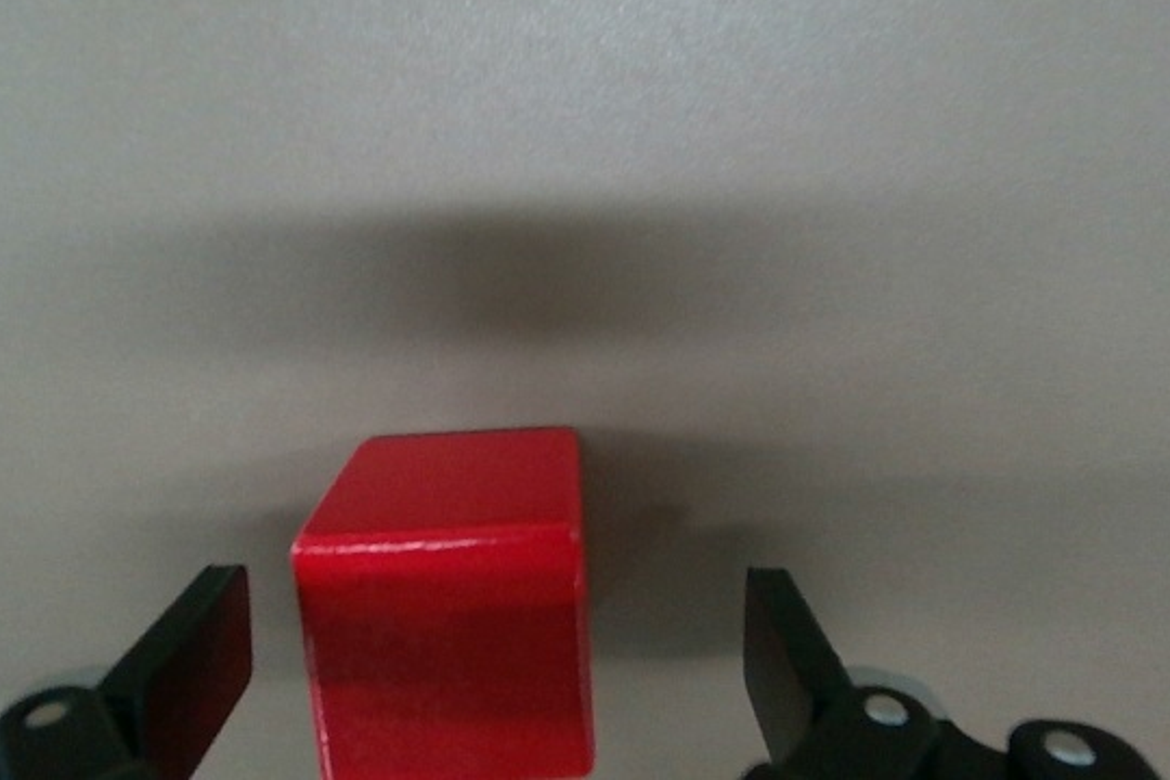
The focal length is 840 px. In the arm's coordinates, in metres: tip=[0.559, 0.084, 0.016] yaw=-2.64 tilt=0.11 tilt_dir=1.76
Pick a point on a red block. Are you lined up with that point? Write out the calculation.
Red block: at (443, 603)
Spot straight below the gripper: (500, 586)
Offset right in the image: about -0.005 m
Offset up in the image: about 0.019 m, after correcting for the viewing angle (in raw pixels, the point is below the landing spot)
Image right, in the arm's axes = (cos(yaw), sin(yaw)) = (cos(-2.64), sin(-2.64)) = (-0.877, -0.481)
Image up, in the arm's axes = (-sin(yaw), cos(yaw)) = (0.481, -0.877)
Move = offset right * image right + offset up * image up = -0.005 * (-0.877, -0.481) + 0.019 * (0.481, -0.877) = (0.014, -0.014) m
New position = tip + move = (0.559, 0.084) + (0.014, -0.014) = (0.573, 0.070) m
Distance to move = sqrt(0.014^2 + (-0.014)^2) = 0.01980 m
Lined up (within 0.02 m)? 0.01980 < 0.02, so yes
